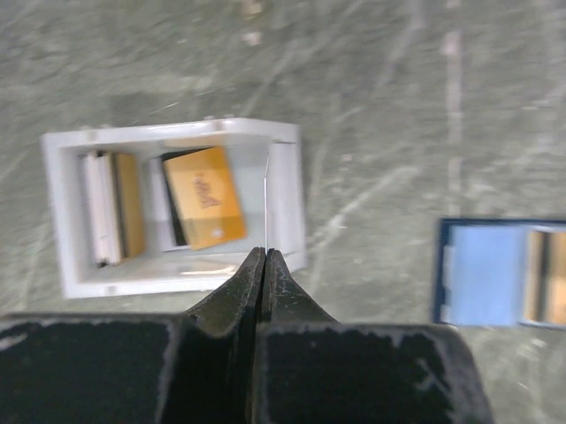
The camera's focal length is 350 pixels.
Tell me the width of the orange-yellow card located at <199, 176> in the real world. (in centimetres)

6 cm

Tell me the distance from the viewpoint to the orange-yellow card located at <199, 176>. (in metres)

0.32 m

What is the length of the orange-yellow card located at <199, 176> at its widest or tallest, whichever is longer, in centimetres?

9 cm

